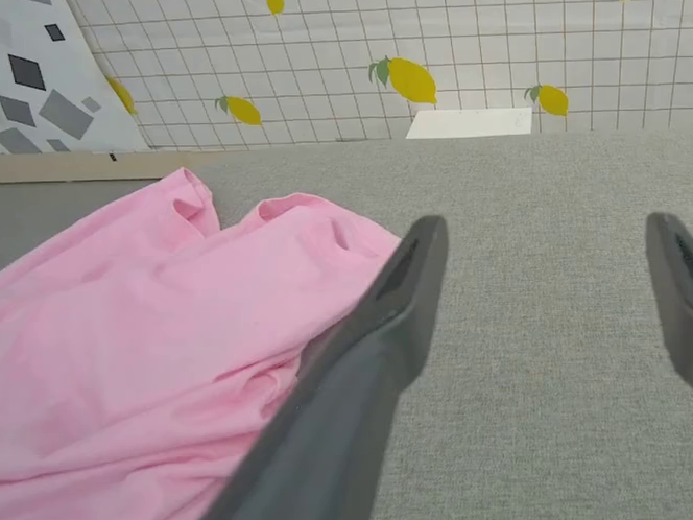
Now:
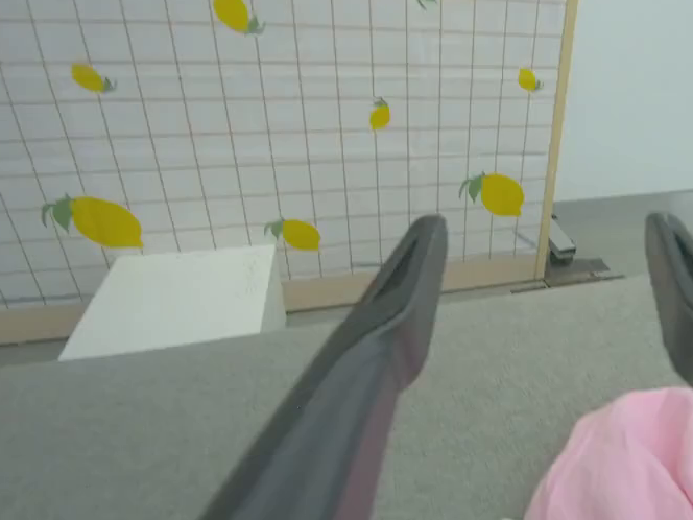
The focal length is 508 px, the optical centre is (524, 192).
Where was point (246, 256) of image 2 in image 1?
[511, 115]
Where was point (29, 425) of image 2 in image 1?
[427, 158]
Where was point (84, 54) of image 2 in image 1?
out of view
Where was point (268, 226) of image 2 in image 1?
[528, 90]
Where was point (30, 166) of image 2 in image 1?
[362, 32]
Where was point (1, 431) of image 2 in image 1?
[411, 159]
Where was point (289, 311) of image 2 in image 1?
hidden
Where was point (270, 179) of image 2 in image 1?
[531, 46]
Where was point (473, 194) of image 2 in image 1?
out of view
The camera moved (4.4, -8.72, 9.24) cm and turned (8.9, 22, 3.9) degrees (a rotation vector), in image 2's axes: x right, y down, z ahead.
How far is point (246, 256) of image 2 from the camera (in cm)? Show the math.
In image 1: (511, 115)
Lens distortion: small
With the camera's turn undone = (511, 115) rotated by (-8.9, -22, -3.9) degrees = (302, 200)
Shift in x = 302 − 246 = 56 px
Pixels from centre = 302 − 524 = -222 px
Depth = (focal length × move right − pixels from centre × move ahead) ÷ shift = (508 × 4.4 − (-222) × 9.24) ÷ 56 = (2235.2 − (-2051.28)) ÷ 56 = 4286.48 ÷ 56 = 76.5 cm
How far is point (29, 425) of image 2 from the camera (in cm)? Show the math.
In image 1: (427, 158)
Lens distortion: too large to triangulate
Depth ≈ 26.6 cm
